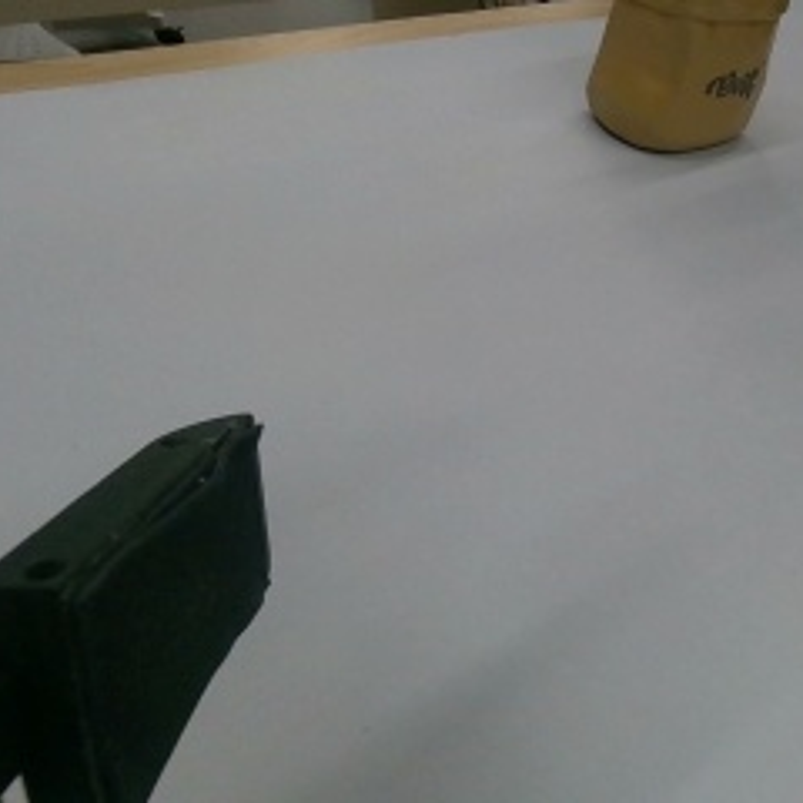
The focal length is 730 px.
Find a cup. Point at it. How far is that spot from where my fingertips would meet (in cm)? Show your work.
Where the fingertips would meet: pixel (578, 443), depth ≈ 11.2 cm
Cup: pixel (680, 58), depth ≈ 31.3 cm
Ahead = object depth − fingertip depth = 31.3 − 11.2 = 20.1 cm
Right of the fingertips ≈ 6.4 cm
Down from the fingertips ≈ -15.5 cm
Distance = √(ahead² + right² + down²) = √(20.1² + 6.4² + (-15.5)²) = 26.2 cm
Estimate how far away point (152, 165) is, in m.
0.288
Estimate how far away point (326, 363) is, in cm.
21.5
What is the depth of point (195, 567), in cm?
7.7
